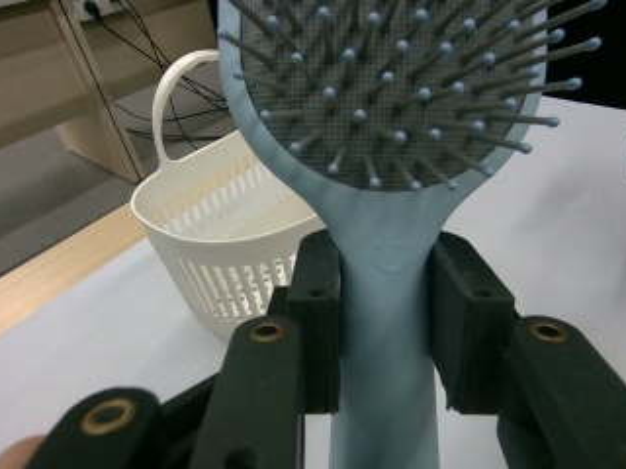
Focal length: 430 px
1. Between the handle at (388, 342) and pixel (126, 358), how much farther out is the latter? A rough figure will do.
About 8 inches
